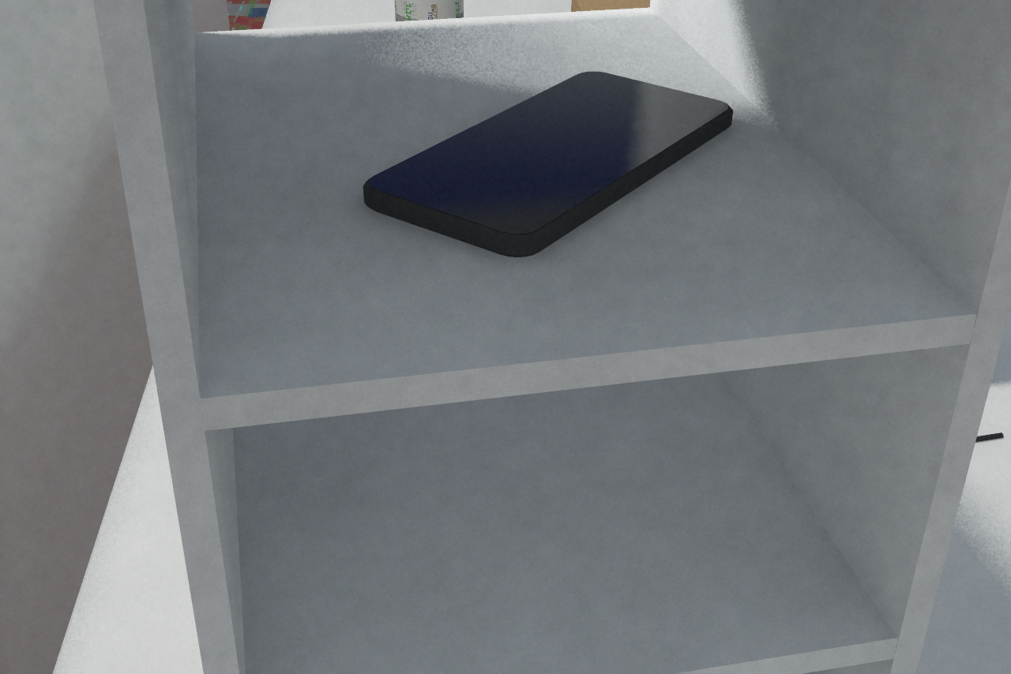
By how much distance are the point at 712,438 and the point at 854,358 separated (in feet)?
0.343

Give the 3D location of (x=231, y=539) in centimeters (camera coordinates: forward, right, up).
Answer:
(42.1, -9.3, -6.9)

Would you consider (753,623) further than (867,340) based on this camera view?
Yes

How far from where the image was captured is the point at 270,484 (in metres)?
0.514

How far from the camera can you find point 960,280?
38.0cm

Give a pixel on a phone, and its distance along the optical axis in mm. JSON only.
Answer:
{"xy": [547, 162], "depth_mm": 446}

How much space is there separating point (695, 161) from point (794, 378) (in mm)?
103

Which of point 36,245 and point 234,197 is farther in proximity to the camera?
point 36,245

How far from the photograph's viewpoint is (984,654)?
633 millimetres

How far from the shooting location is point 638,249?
0.406 meters

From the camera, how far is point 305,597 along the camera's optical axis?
0.457m

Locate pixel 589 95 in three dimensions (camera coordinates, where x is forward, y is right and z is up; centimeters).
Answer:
(50.3, 3.4, 9.8)

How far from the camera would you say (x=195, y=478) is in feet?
1.123

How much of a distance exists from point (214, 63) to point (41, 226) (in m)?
0.455

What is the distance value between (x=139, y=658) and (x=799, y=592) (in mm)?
342

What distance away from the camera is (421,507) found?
502 millimetres

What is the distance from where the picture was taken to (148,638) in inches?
25.03
